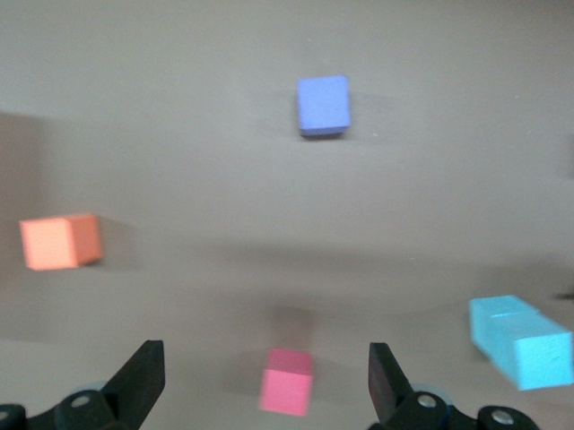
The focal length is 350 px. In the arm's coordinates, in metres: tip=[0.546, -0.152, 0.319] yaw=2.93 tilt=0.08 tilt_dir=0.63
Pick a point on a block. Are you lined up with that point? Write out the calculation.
Block: at (58, 242)
Spot straight below the gripper: (294, 229)
Gap right in the picture ≈ -0.300 m
Gap up in the picture ≈ -0.002 m
Picture right, in the arm's axes = (cos(yaw), sin(yaw)) = (cos(2.93), sin(2.93)) = (-0.978, 0.210)
Picture up, in the arm's axes = (-sin(yaw), cos(yaw)) = (-0.210, -0.978)
Move = gap right × picture right + gap up × picture up = -0.300 × (-0.978, 0.210) + (-0.002) × (-0.210, -0.978) = (0.294, -0.061) m
New position = tip + move = (0.546, -0.152) + (0.294, -0.061) = (0.840, -0.213) m
Distance to move = √(0.294² + (-0.061)²) = 0.300 m
Lined up (within 0.02 m)? 0.300 ≥ 0.02, so no
